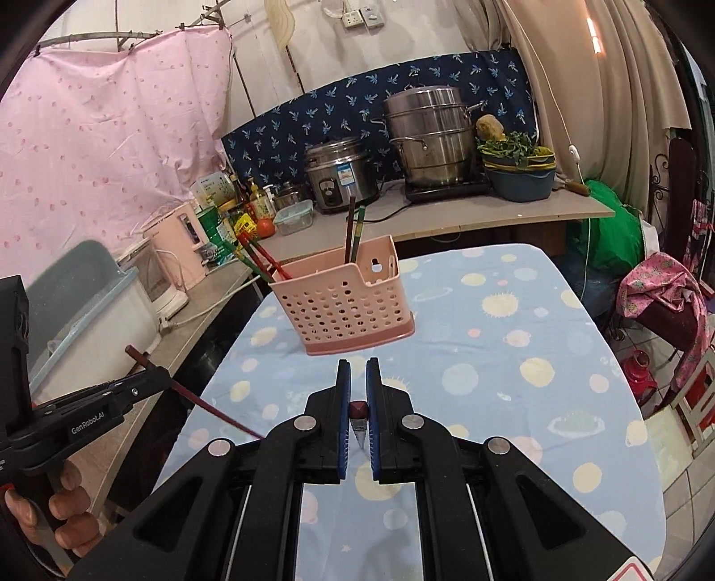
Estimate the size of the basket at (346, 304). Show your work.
Real span ≈ 17.8 cm
Opposite edges: (288, 315), (401, 284)
Apparent span = sqrt((401 - 288)^2 + (315 - 284)^2) = 117 px
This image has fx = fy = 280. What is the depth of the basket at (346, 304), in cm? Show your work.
Distance = focal length * real span / apparent span = 280 * 17.8 / 117 = 42.6 cm
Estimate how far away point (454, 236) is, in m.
0.698
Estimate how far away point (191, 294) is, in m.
0.708
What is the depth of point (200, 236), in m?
0.743
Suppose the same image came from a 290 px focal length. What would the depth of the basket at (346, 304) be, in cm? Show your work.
Distance = focal length * real span / apparent span = 290 * 17.8 / 117 = 44.1 cm
